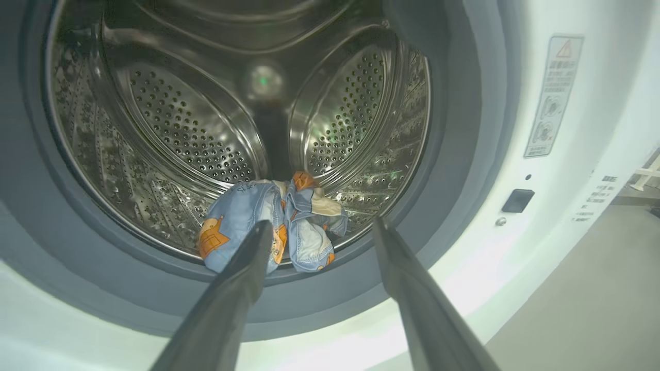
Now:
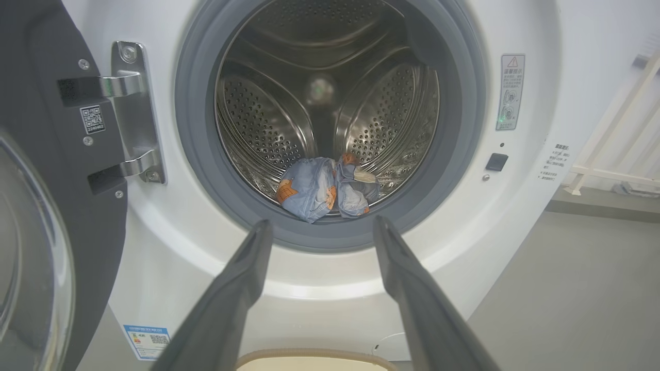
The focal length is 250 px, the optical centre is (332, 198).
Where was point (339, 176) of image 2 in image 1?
[290, 211]
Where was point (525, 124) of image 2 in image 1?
[563, 147]
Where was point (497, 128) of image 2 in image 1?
[525, 154]
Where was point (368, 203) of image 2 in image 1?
[333, 245]
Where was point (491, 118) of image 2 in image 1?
[519, 140]
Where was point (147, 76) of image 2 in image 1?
out of view
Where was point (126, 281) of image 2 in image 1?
out of view
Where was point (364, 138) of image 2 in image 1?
[326, 140]
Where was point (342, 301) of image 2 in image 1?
out of view
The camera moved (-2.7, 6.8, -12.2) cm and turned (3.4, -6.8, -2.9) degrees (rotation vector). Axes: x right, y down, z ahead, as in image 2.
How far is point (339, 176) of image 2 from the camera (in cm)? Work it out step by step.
Match in image 1: (290, 211)
Lens distortion: small
Corrected for the turn = (290, 211) rotated by (-3.4, 6.8, 2.9) degrees = (319, 224)
Shift in y = 224 − 176 = 48 px
Pixels from centre = 224 − 198 = 26 px
Depth = (focal length × move down − pixels from centre × move ahead) / shift = (250 × 6.8 − 26 × (-12.2)) / 48 = (1700 − (-317.2)) / 48 = 2017.2 / 48 = 42.0 cm
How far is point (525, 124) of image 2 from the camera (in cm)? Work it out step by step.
Match in image 1: (563, 147)
Lens distortion: too large to triangulate
Depth ≈ 28.6 cm
